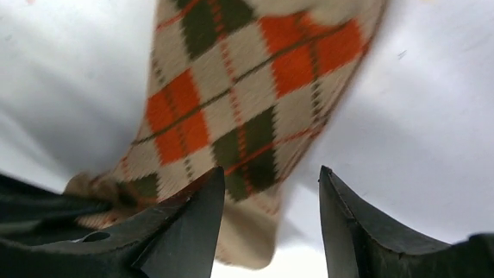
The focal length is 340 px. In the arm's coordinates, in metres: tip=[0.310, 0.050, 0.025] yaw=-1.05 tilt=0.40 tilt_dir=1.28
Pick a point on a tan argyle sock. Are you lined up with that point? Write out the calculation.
Tan argyle sock: pixel (247, 81)
Where the gripper would land: (276, 163)
Gap right in the picture ≈ -0.012 m
Gap up in the picture ≈ 0.040 m
Picture right, in the arm's axes = (cos(yaw), sin(yaw)) = (cos(-1.05), sin(-1.05)) = (0.498, -0.867)
Picture up, in the arm's axes = (-sin(yaw), cos(yaw)) = (0.867, 0.498)
Move = gap right × picture right + gap up × picture up = -0.012 × (0.498, -0.867) + 0.040 × (0.867, 0.498) = (0.029, 0.030) m
Target = tip + move = (0.310, 0.050) + (0.029, 0.030) = (0.339, 0.080) m
Length of the move = √(0.029² + 0.030²) = 0.042 m
Lined up (within 0.02 m)? 0.042 ≥ 0.02, so no
